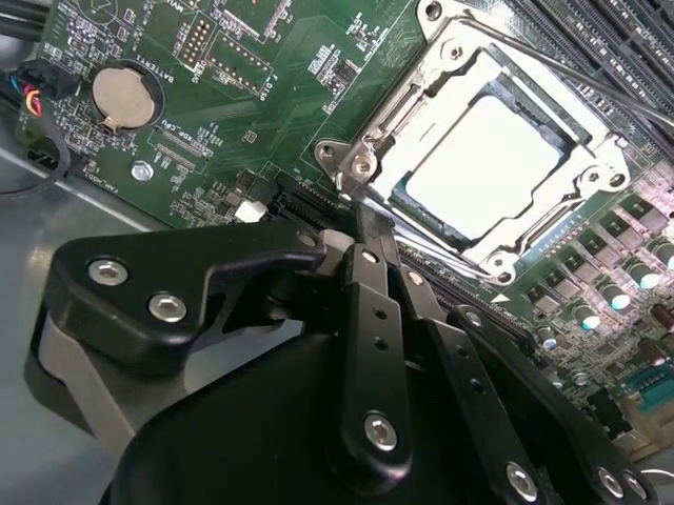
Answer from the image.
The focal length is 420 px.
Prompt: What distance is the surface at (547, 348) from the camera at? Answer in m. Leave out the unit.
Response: 0.195

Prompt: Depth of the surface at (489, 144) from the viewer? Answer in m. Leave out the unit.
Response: 0.142

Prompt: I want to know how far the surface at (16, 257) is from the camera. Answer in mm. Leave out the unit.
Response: 169

